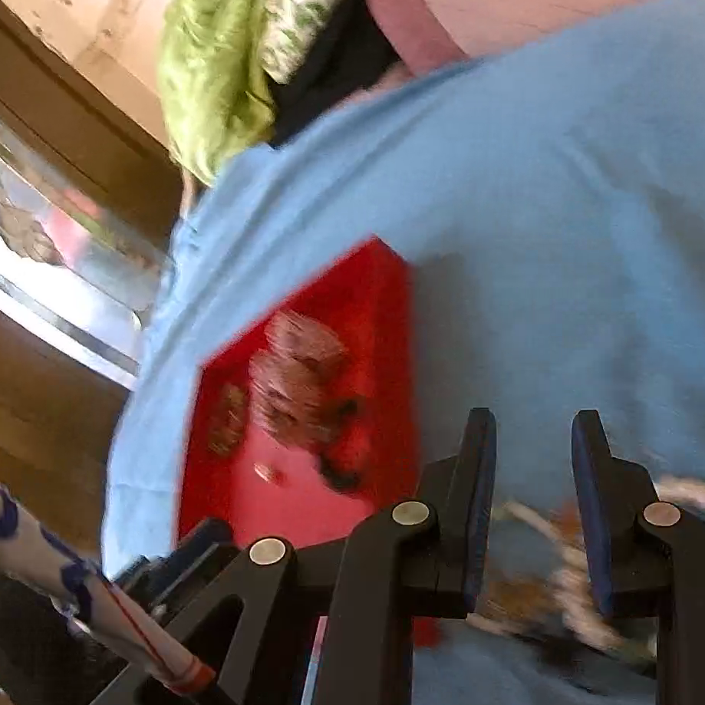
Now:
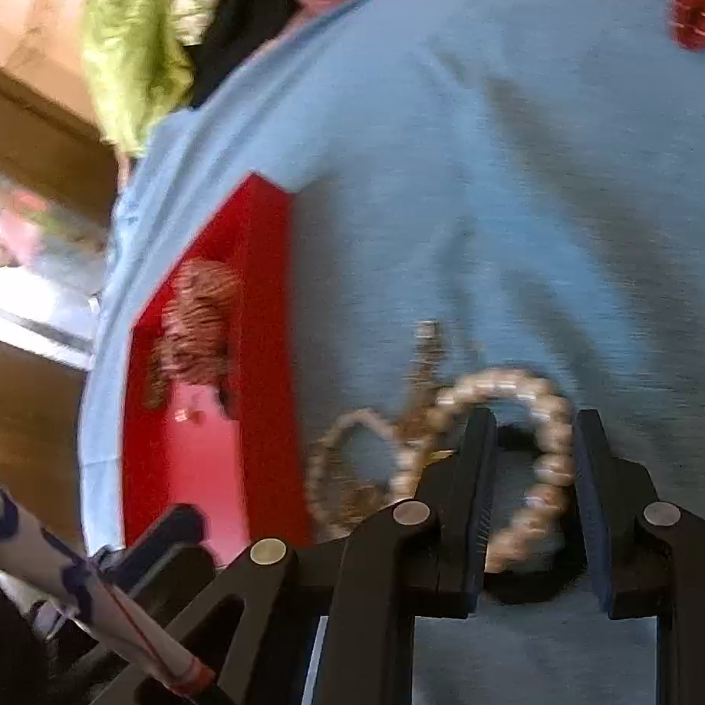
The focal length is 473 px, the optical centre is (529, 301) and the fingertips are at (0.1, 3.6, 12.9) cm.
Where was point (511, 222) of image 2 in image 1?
[683, 339]
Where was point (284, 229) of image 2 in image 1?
[405, 303]
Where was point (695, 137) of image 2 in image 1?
out of view
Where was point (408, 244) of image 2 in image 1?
[561, 343]
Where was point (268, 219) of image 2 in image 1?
[387, 289]
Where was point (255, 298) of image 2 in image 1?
[373, 372]
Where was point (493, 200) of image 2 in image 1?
[661, 314]
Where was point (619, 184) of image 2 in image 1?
out of view
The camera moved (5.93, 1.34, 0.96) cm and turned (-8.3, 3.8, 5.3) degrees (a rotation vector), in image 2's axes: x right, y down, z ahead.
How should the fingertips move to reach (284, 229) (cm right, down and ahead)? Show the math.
In image 1: (405, 303)
Lens distortion: too large to triangulate
Estimated depth ≈ 27.1 cm
Right of the camera ≈ -15.7 cm
Down from the camera ≈ -4.6 cm
Offset = (right, down, depth) − fingertips = (-15.7, -4.6, 27.1) − (0.1, 3.6, 12.9) = (-15.8, -8.2, 14.2) cm
Between the fingers? no
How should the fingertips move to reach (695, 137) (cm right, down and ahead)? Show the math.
In image 1: out of view, so can't triangulate
Estimated depth ≈ 15.5 cm
Right of the camera ≈ 6.0 cm
Down from the camera ≈ -5.9 cm
Offset = (right, down, depth) − fingertips = (6.0, -5.9, 15.5) − (0.1, 3.6, 12.9) = (5.9, -9.5, 2.6) cm
Between the fingers? no
